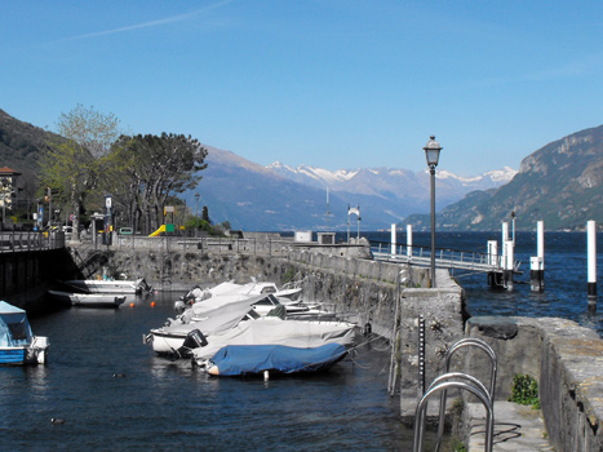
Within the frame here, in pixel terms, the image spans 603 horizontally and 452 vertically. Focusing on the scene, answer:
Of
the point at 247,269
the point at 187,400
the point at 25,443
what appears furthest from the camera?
the point at 247,269

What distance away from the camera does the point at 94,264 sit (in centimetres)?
6760

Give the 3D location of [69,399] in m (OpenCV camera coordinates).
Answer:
(-7.27, 5.45, 26.18)

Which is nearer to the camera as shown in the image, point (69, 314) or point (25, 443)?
point (25, 443)

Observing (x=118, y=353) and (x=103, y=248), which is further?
(x=103, y=248)

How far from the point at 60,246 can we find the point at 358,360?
4044 centimetres

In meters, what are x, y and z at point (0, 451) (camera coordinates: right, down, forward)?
(-7.25, 5.45, 20.03)

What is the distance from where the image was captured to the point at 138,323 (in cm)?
4741

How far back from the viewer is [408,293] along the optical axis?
19.0 metres

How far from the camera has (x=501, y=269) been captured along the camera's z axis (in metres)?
66.2

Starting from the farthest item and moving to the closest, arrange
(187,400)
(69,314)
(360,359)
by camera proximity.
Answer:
(69,314) → (360,359) → (187,400)

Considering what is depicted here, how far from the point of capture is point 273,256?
66149mm

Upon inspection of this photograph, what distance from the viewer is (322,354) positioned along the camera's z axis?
30344 millimetres

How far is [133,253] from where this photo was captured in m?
68.4

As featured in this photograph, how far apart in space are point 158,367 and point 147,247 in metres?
37.1

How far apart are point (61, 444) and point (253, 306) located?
19829mm

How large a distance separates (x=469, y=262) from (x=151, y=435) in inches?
1912

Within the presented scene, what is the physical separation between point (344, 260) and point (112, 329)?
13.0 m

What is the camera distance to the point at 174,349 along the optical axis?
34603mm

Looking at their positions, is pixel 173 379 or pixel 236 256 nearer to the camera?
pixel 173 379

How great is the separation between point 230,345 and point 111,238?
40.3 meters

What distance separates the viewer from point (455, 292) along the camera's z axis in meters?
18.7

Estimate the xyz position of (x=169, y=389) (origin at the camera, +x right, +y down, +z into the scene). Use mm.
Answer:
(-4392, 5458, 28195)
